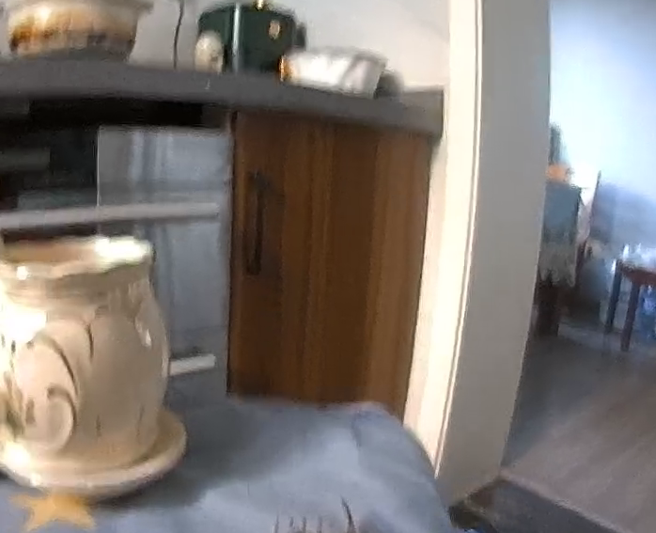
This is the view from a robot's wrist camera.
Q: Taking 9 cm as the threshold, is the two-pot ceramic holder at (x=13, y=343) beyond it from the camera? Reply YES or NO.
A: YES.
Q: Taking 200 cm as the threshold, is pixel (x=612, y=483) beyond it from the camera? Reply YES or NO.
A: NO.
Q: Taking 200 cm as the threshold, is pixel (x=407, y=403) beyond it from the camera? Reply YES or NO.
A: NO.
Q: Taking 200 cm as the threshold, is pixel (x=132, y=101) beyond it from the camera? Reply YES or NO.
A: NO.
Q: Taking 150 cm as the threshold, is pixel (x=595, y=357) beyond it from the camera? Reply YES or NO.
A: YES.
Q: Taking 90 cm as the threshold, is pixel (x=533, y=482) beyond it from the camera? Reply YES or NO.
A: YES.
